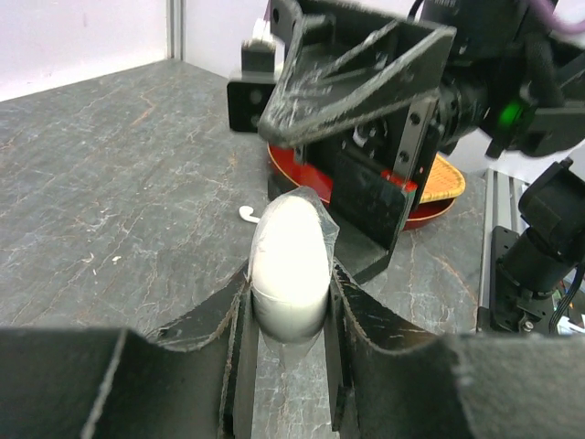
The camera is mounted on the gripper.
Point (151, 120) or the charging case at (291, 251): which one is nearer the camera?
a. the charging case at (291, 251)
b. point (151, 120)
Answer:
a
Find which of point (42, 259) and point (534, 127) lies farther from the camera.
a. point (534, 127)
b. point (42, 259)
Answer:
b
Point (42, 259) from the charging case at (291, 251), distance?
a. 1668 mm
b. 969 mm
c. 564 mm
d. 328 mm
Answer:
d
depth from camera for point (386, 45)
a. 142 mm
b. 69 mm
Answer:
a
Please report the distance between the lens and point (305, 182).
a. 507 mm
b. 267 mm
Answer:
a
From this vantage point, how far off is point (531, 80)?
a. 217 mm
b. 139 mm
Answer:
a
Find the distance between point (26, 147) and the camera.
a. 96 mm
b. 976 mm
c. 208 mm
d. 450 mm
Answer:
d
